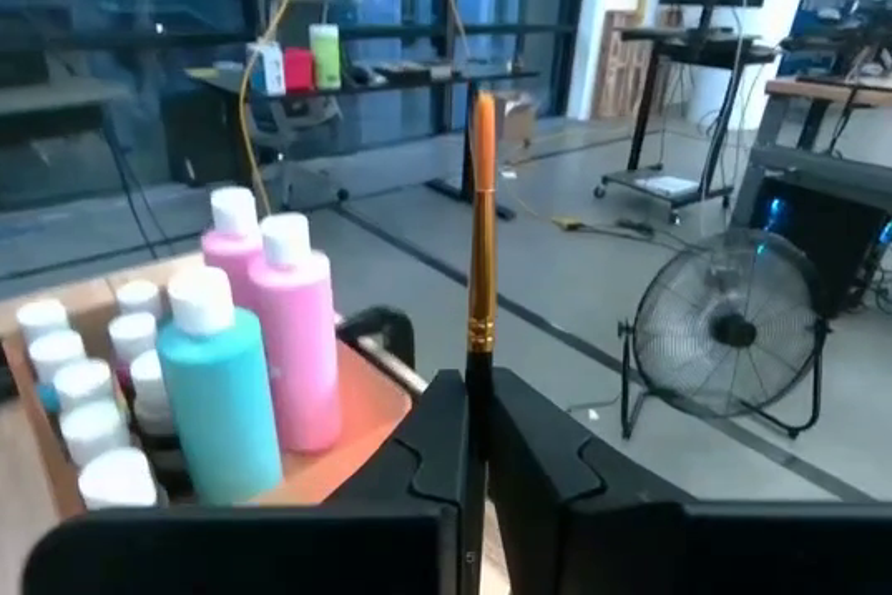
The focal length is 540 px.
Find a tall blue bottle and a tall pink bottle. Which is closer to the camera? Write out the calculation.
Tall blue bottle: at (210, 343), depth ≈ 25.3 cm
Tall pink bottle: at (291, 271), depth ≈ 31.9 cm
Compare the depths: 25.3 < 31.9
Closer: tall blue bottle
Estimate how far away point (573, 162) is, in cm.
399.1
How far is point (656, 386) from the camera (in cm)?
153.7
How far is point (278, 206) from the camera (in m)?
3.019
